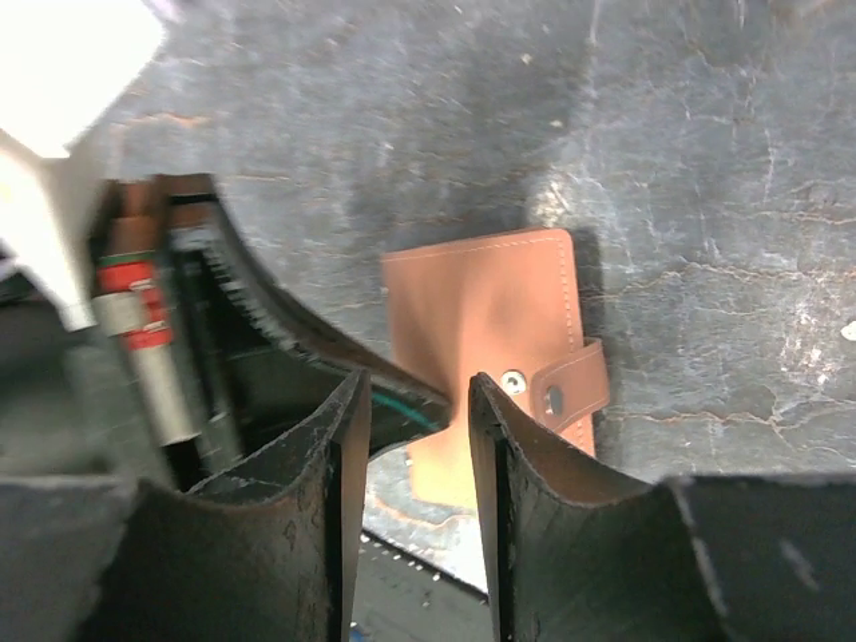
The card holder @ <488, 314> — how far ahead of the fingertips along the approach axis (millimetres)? 40 millimetres
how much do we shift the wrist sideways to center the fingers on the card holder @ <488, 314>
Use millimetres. Right by 25 millimetres
